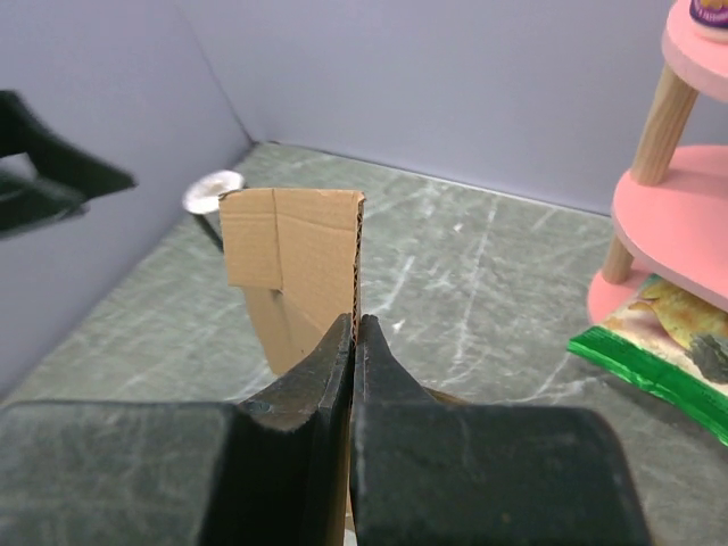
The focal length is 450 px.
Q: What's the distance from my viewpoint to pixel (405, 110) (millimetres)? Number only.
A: 721
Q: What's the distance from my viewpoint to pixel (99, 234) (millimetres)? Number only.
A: 774
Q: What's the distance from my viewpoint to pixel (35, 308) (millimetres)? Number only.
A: 721
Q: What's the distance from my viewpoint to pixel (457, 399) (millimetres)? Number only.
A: 538
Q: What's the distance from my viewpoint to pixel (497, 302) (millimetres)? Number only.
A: 609
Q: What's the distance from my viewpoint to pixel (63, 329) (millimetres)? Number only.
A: 758
